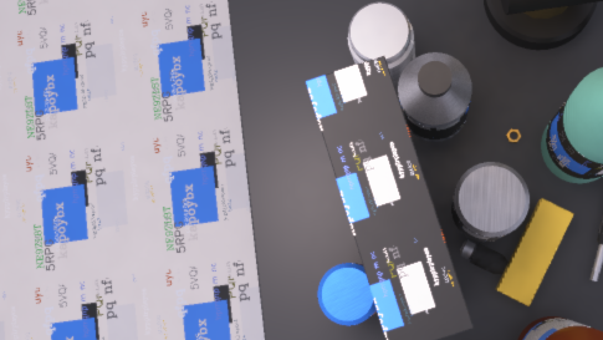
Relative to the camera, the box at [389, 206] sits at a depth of 22in.
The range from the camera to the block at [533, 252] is 31in.
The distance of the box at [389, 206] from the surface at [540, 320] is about 12in.
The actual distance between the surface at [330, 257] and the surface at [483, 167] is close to 8in.
